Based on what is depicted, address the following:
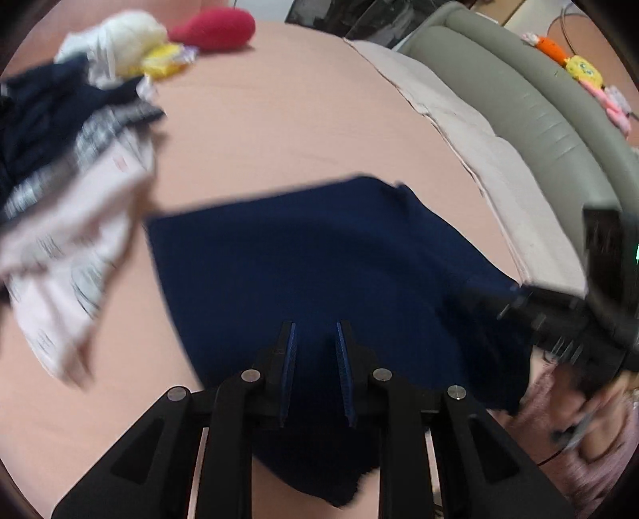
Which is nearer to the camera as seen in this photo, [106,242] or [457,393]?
[457,393]

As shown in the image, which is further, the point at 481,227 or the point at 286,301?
the point at 481,227

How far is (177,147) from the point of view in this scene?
0.536 ft

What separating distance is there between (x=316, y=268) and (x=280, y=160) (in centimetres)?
9.9

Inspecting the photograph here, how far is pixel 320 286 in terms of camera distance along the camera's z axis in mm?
158

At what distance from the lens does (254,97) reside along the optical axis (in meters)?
0.230

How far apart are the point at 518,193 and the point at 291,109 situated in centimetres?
49.6

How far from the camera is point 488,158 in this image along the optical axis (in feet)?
1.384

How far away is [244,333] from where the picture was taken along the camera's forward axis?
13.0cm

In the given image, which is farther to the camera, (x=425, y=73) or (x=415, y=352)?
(x=425, y=73)

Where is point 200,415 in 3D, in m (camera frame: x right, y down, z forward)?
(-0.037, 0.047, 0.062)

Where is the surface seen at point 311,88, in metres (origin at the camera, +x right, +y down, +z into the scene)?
(-0.006, -0.260, 0.290)

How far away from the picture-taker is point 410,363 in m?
0.151

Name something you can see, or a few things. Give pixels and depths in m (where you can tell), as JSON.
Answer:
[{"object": "pink bed sheet", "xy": [288, 131], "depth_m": 0.214}, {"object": "navy blue garment", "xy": [320, 264], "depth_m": 0.164}, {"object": "red plush", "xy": [215, 27]}]

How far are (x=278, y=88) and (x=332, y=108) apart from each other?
0.256ft

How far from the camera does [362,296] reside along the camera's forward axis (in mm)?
164

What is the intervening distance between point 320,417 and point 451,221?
25.0 cm

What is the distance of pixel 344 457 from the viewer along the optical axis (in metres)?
0.112
